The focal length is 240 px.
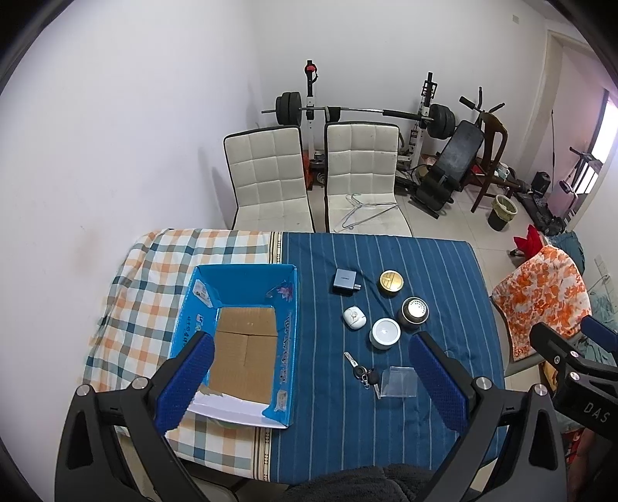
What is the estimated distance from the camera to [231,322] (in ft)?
1.88

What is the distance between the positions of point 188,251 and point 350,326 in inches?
22.13

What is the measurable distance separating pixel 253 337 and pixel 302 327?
123mm

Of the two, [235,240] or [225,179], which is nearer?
[235,240]

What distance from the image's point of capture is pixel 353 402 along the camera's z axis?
0.45 m

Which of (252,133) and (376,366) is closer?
(376,366)

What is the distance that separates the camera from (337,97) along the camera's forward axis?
5.996 feet

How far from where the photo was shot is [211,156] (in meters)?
1.20

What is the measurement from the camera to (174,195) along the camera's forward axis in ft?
3.00

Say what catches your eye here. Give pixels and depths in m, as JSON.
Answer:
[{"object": "checked cloth", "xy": [155, 293], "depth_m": 0.626}, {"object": "dark charger", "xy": [345, 281], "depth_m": 0.610}, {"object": "dark shaker", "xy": [415, 314], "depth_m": 0.521}, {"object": "bench", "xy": [452, 166], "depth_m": 1.612}, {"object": "white earbud case", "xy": [353, 316], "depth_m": 0.559}, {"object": "white jar", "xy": [385, 333], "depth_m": 0.515}]

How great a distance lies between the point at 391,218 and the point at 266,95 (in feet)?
5.80

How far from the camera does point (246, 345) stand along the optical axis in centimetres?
53.9

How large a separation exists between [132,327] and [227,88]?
1.51 meters

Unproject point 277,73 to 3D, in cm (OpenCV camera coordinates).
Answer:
(-31.3, -176.9, 167.9)

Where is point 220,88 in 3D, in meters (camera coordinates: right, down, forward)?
(-0.571, -1.099, 1.108)

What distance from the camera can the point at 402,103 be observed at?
1821mm

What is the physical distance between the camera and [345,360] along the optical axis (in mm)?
512

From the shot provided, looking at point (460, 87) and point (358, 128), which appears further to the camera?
point (460, 87)
